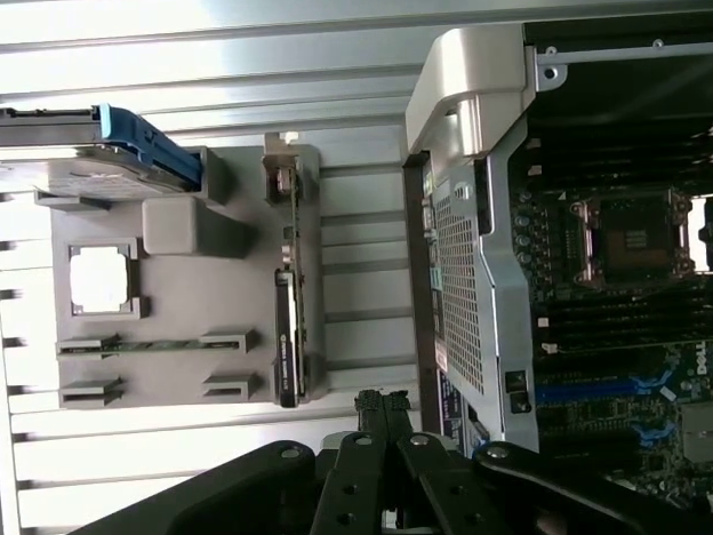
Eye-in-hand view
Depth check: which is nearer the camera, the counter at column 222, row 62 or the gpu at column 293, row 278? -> gpu
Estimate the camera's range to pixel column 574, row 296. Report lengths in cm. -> 35.4
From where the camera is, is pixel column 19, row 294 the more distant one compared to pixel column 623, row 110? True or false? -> True.
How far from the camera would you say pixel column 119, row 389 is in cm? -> 36.2
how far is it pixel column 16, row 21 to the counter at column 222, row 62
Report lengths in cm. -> 17.4
